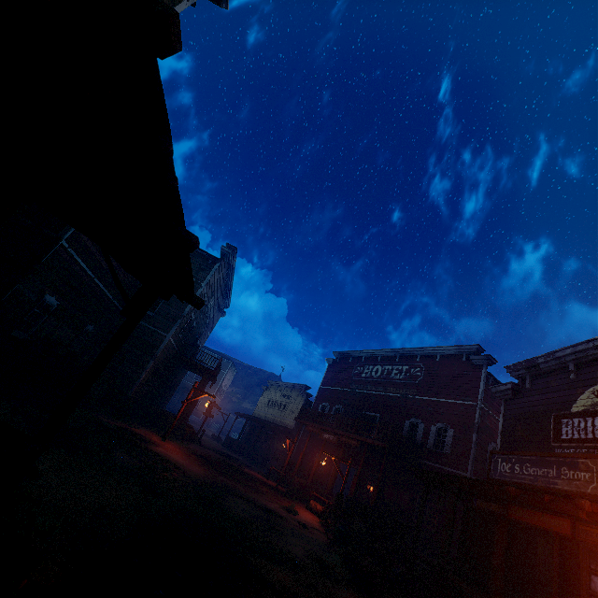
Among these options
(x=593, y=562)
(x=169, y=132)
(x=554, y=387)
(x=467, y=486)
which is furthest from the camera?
(x=554, y=387)

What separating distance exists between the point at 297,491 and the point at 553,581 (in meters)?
14.5

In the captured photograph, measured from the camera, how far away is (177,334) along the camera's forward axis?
64.5ft

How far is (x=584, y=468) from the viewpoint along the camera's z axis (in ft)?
21.4

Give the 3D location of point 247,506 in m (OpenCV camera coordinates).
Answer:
(-1.83, 7.36, 10.58)

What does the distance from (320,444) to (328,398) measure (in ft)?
13.9

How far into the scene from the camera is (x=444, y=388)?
20.2 meters

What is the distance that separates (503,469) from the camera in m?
8.64

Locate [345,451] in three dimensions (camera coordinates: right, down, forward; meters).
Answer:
(3.64, 12.02, 23.52)

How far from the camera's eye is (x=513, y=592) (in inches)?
356

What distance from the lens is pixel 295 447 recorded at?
28.3 metres

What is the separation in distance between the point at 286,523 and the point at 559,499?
8.42 metres

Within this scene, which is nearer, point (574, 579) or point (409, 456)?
point (574, 579)

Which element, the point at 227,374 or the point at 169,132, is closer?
the point at 169,132

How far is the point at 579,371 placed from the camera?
9922 mm

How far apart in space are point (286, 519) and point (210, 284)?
49.2 ft

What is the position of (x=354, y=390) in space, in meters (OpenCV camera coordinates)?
(4.96, 8.13, 26.69)

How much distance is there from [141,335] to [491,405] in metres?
21.8

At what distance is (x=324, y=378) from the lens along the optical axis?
31.1 meters

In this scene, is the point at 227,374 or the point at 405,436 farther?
the point at 227,374

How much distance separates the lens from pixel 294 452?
28.0 metres

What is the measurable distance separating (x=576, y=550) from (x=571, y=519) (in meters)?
2.84

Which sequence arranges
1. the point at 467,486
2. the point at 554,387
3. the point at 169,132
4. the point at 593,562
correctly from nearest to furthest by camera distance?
the point at 169,132, the point at 593,562, the point at 467,486, the point at 554,387
